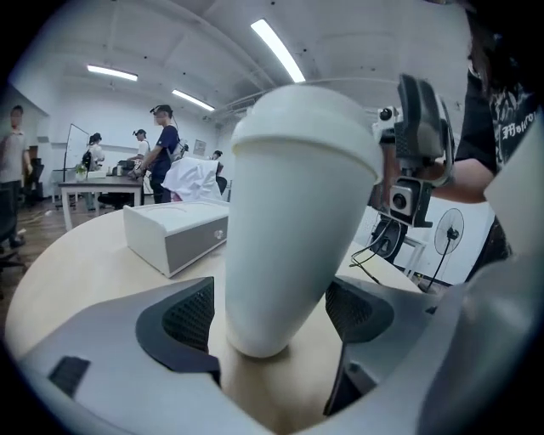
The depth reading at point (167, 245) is 15 cm.
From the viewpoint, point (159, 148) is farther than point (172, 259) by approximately 96 cm.
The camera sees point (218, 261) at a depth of 24 cm.
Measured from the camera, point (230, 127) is 431 cm away.
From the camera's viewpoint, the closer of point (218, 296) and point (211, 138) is point (218, 296).
